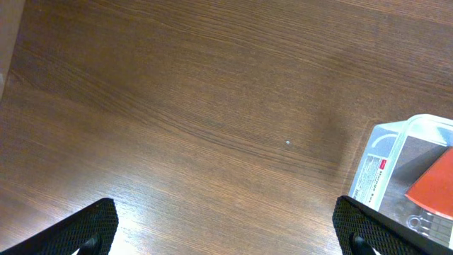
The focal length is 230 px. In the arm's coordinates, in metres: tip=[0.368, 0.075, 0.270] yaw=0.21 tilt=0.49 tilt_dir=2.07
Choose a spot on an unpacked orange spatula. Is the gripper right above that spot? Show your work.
Unpacked orange spatula: at (429, 193)
Going straight down, the gripper lands at: (252, 151)
Gap right in the image ≈ 0.245 m
Gap up in the image ≈ -0.049 m
Image right, in the arm's axes = (cos(yaw), sin(yaw)) = (cos(0.21), sin(0.21)) = (0.978, 0.208)
Image up, in the arm's axes = (-sin(yaw), cos(yaw)) = (-0.208, 0.978)
Move = gap right × image right + gap up × image up = 0.245 × (0.978, 0.208) + (-0.049) × (-0.208, 0.978) = (0.250, 0.003) m
Goal = tip + move = (0.368, 0.075) + (0.250, 0.003) = (0.618, 0.078) m
Length of the move = √(0.250² + 0.003²) = 0.250 m
Lined up (within 0.02 m)? 0.250 ≥ 0.02, so no
